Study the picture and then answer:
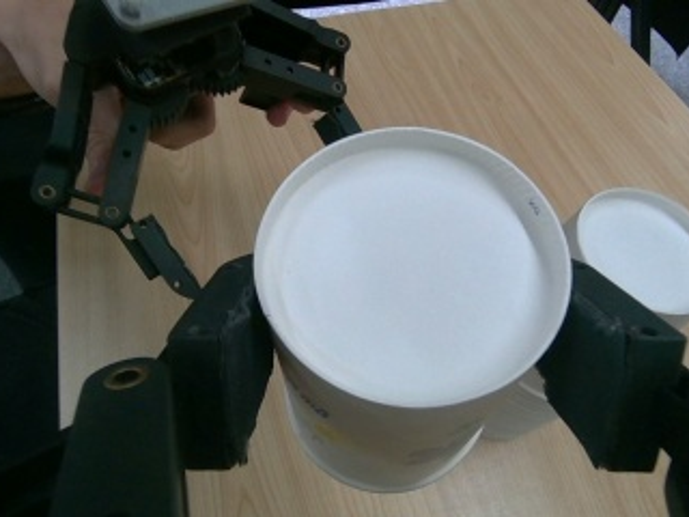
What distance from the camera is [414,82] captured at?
467 millimetres

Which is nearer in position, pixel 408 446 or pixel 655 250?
pixel 408 446

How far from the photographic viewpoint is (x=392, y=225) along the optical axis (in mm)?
81

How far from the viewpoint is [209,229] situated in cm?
37.1

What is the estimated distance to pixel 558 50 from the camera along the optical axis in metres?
0.503

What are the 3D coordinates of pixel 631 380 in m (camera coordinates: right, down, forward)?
(0.043, 0.018, 0.068)

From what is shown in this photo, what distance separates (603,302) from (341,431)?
0.051 m

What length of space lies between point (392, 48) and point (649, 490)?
44.6 centimetres

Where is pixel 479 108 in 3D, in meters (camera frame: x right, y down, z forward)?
(0.132, -0.146, 0.452)

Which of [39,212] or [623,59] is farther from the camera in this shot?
[623,59]

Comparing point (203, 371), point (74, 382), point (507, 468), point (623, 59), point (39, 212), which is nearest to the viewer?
point (203, 371)

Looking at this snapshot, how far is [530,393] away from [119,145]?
0.209 m

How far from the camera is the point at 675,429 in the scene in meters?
0.067

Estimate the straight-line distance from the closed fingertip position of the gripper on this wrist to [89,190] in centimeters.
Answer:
14.5

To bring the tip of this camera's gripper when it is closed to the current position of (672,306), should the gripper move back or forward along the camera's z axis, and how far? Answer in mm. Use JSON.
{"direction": "forward", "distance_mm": 56}

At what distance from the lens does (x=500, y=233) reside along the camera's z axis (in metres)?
0.080

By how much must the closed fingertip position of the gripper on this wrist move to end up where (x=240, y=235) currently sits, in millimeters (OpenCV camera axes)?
(-93, -24, 256)

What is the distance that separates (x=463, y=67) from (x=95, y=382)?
0.495 meters

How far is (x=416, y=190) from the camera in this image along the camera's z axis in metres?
0.085

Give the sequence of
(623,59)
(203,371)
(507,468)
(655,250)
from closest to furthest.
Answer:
(203,371) < (655,250) < (507,468) < (623,59)

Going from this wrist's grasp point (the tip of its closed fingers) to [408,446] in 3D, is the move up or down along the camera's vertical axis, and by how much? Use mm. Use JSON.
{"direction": "down", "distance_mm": 27}

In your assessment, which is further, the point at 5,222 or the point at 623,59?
the point at 623,59

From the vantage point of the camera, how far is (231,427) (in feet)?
0.235

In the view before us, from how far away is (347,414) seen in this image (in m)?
0.074

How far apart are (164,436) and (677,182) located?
1.607ft

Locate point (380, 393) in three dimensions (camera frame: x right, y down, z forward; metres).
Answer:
(0.005, 0.019, 0.067)

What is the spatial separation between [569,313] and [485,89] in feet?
1.434
